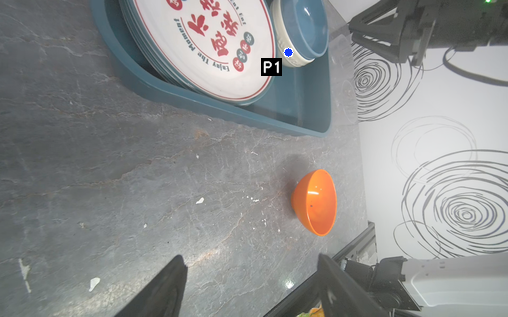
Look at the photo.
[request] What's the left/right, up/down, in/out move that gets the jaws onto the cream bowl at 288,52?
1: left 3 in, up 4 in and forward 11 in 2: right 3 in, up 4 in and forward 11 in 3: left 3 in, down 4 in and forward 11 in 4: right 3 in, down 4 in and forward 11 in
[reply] 2: right 3 in, up 4 in and forward 11 in
